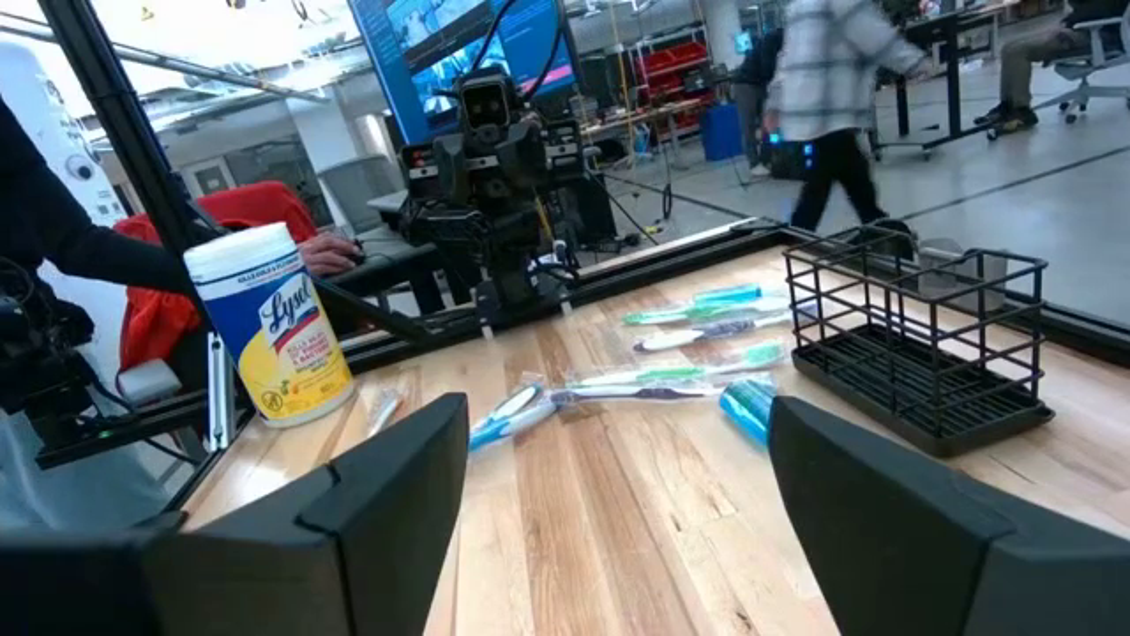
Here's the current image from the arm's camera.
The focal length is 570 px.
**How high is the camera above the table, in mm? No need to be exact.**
252 mm.

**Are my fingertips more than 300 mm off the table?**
Nope.

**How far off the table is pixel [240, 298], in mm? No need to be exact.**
149 mm.

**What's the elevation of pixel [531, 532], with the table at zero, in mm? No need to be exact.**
0 mm.

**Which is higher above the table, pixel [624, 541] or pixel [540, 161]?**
Pixel [540, 161].

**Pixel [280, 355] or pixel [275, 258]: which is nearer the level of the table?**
Pixel [280, 355].

